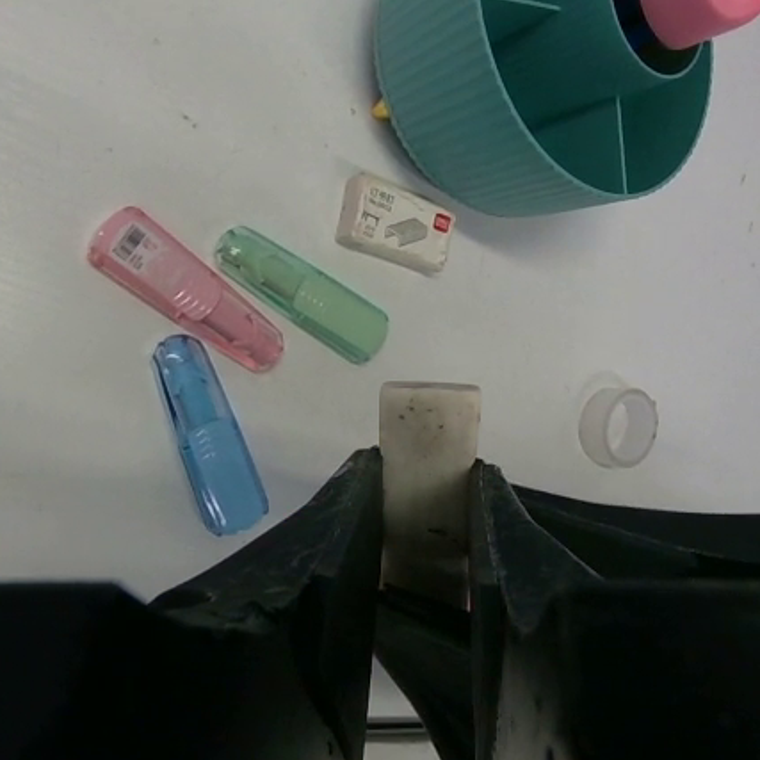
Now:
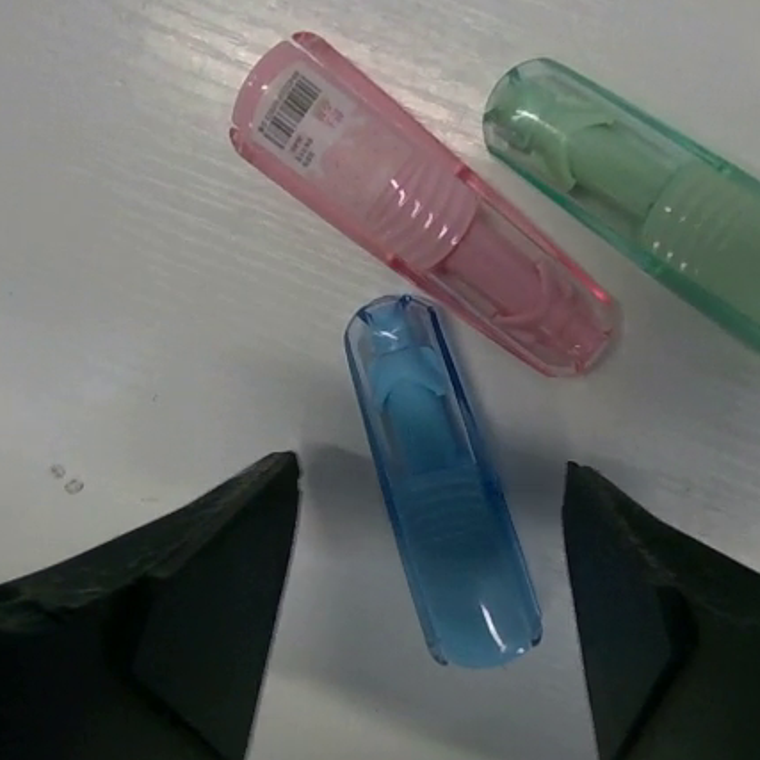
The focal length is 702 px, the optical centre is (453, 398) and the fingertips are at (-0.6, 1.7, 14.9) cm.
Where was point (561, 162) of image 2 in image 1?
[257, 271]
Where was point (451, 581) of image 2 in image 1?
[221, 481]
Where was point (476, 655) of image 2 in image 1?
[237, 523]
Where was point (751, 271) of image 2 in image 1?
[338, 318]
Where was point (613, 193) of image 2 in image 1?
[280, 285]
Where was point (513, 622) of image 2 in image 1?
[253, 500]
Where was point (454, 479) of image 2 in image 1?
[219, 426]
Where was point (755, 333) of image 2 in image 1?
[342, 345]
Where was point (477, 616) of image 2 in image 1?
[236, 499]
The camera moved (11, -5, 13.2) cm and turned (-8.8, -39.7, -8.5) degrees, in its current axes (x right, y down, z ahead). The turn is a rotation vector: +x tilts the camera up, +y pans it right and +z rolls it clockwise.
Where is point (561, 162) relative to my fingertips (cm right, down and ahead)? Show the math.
Match in image 1: (257, 271)
Lens distortion: small
Without the rotation = (257, 271) rotated by (8.8, 39.7, 8.5) degrees = (803, 148)
Shift in x = 803 - 561 = 242 px
Pixels from centre = 803 - 453 = 350 px
Depth = (focal length * move right - pixels from centre * move ahead) / shift = (702 * 11 - 350 * 13.2) / 242 = (7722 - 4620) / 242 = 3102 / 242 = 12.8 cm
Right of the camera = (x - centre x) * depth / focal length = (561 - 453) * 12.8 / 702 = 2.0 cm
Down from the camera = (y - centre y) * depth / focal length = (162 - 398) * 12.8 / 702 = -4.3 cm
From the fingertips = (right, down, depth) - fingertips = (2.0, -4.3, 12.8) - (-0.6, 1.7, 14.9) = (2.6, -6.0, -2.1) cm
Between the fingers? no
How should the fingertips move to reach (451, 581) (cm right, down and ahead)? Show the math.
Match in image 1: (221, 481)
Lens distortion: small
Without the rotation = (221, 481) rotated by (8.8, 39.7, 8.5) degrees = (726, 371)
Shift in x = 726 - 451 = 275 px
Pixels from centre = 726 - 453 = 273 px
Depth = (focal length * move right - pixels from centre * move ahead) / shift = (702 * 11 - 273 * 13.2) / 275 = (7722 - 3603.6) / 275 = 4118.4 / 275 = 15.0 cm
Right of the camera = (x - centre x) * depth / focal length = (451 - 453) * 15.0 / 702 = 0.0 cm
Down from the camera = (y - centre y) * depth / focal length = (581 - 398) * 15.0 / 702 = 3.9 cm
From the fingertips = (right, down, depth) - fingertips = (0.0, 3.9, 15.0) - (-0.6, 1.7, 14.9) = (0.6, 2.2, 0.1) cm
Between the fingers? maybe
